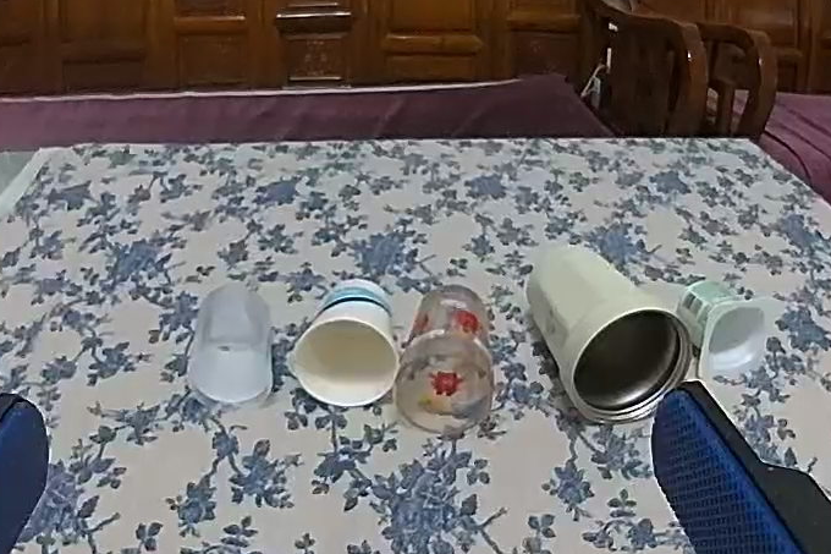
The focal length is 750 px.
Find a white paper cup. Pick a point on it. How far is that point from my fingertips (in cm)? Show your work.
Where the fingertips would meet: at (353, 378), depth ≈ 13.1 cm
White paper cup: at (344, 358), depth ≈ 50.1 cm
Ahead = object depth - fingertip depth = 50.1 - 13.1 = 37.0 cm
Right of the fingertips ≈ -0.7 cm
Down from the fingertips ≈ 8.5 cm
Straight-line distance = √(ahead² + right² + down²) = √(37.0² + (-0.7)² + 8.5²) = 38.0 cm
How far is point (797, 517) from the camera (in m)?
0.074
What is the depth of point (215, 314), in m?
0.524
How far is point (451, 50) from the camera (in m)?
1.577
